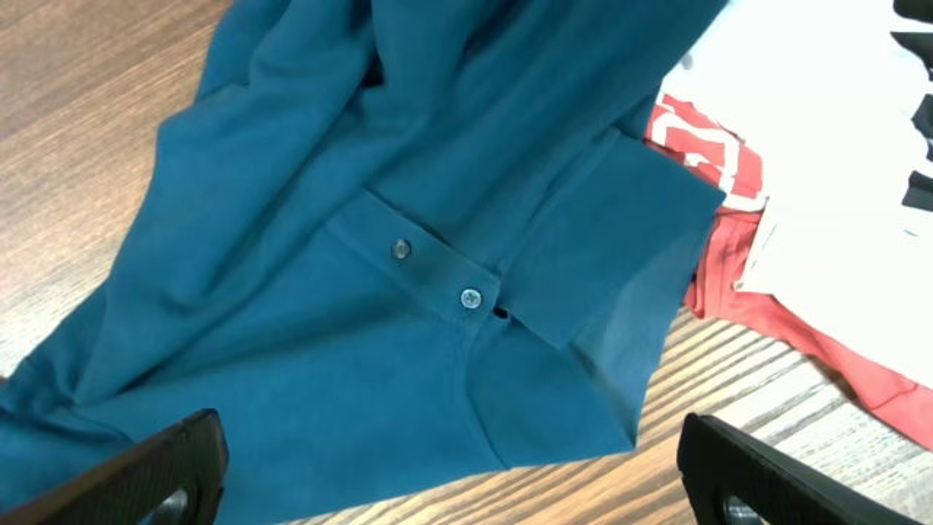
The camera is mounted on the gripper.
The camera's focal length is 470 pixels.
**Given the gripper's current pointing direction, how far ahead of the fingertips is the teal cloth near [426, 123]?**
Close to 20.4 cm.

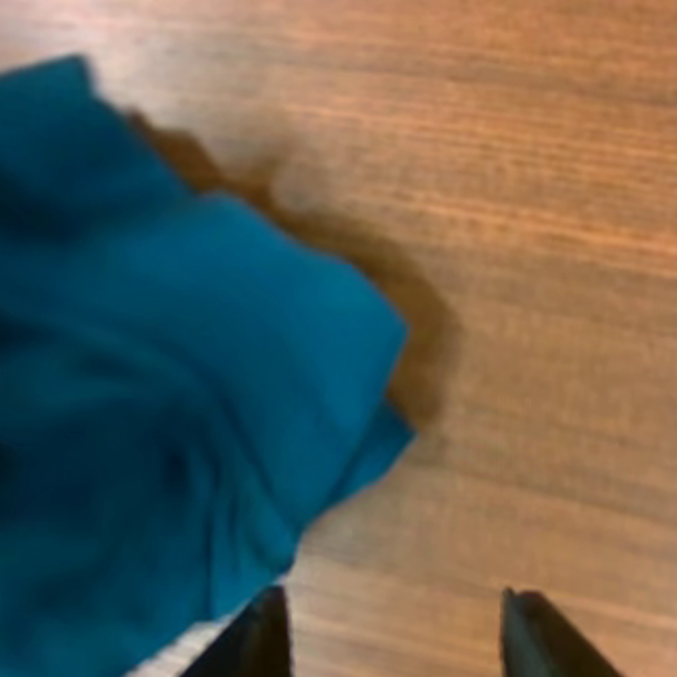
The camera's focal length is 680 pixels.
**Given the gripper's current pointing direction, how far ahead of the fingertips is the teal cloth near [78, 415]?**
Close to 14.1 cm.

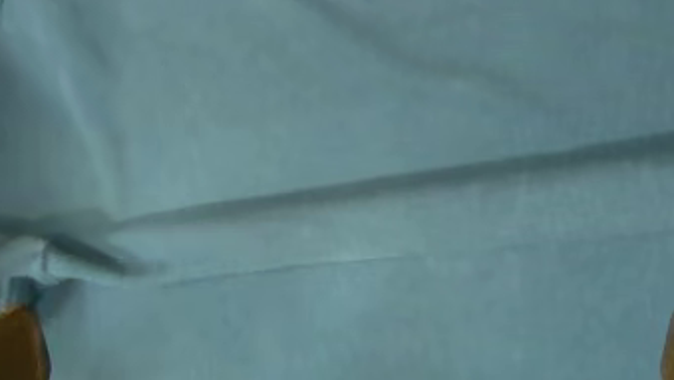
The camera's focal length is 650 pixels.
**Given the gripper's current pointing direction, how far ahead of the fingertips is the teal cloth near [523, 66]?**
Close to 19.4 cm.

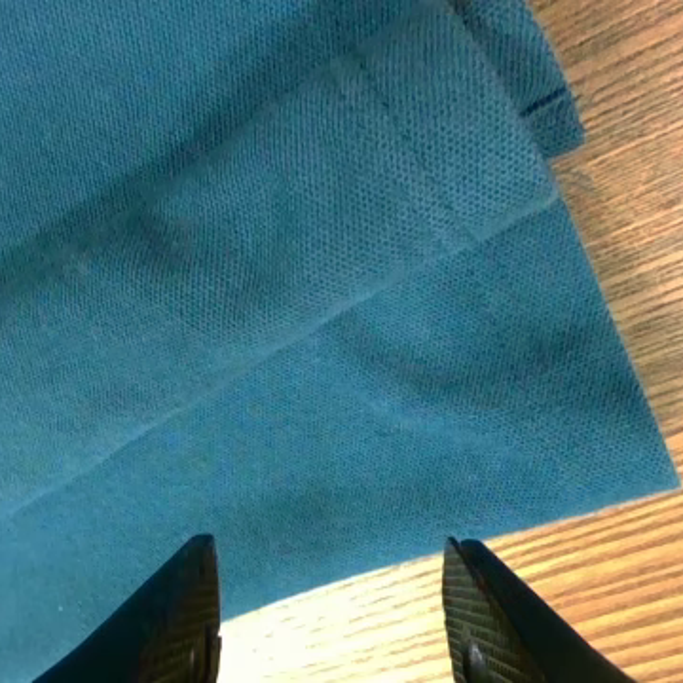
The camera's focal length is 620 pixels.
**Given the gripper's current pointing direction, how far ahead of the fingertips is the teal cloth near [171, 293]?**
Close to 6.2 cm.

